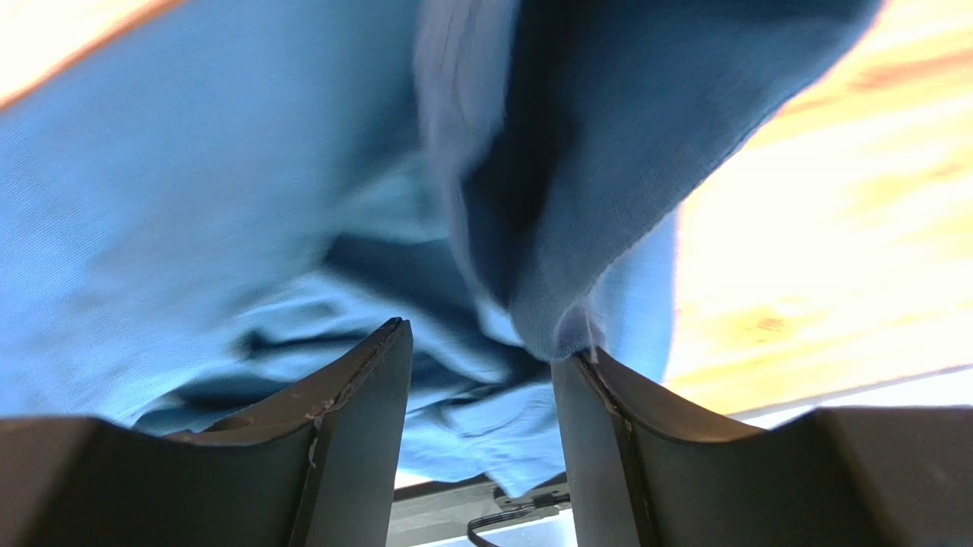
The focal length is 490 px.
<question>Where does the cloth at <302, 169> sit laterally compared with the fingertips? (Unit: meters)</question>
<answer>left: 0.057m</answer>
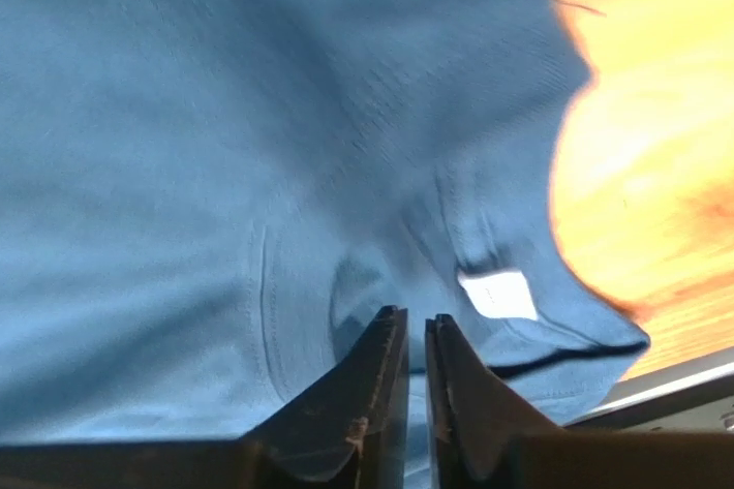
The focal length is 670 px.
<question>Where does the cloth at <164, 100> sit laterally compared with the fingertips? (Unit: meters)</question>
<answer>left: 0.045m</answer>
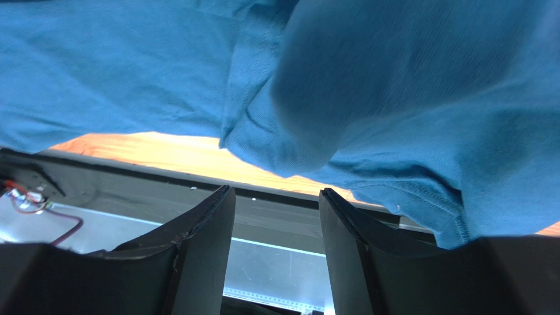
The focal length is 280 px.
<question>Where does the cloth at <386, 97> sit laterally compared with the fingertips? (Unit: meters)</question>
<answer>right: 0.054m</answer>
